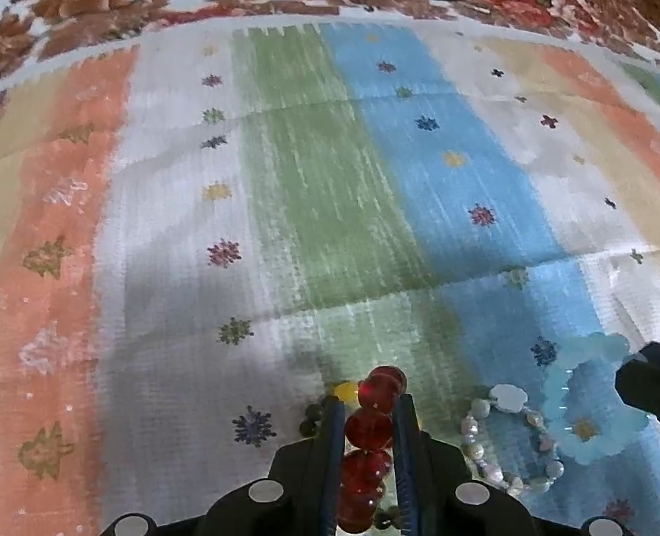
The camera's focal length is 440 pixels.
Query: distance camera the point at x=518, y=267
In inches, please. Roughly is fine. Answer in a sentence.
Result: The point at x=518, y=267 lies at roughly 12 inches from the camera.
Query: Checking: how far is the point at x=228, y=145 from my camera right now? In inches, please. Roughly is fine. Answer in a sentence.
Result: From the lens, the point at x=228, y=145 is about 14 inches away.
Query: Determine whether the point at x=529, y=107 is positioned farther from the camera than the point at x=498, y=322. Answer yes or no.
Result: Yes
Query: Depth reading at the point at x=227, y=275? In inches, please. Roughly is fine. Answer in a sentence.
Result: The z-distance from the camera to the point at x=227, y=275 is 11 inches.
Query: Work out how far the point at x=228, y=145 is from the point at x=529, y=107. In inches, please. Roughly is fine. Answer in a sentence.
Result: A straight line from the point at x=228, y=145 to the point at x=529, y=107 would be 13 inches long.
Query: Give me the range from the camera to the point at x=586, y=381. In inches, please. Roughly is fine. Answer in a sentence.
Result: The camera's distance to the point at x=586, y=381 comes out to 10 inches.
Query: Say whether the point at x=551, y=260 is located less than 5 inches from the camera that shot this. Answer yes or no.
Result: No
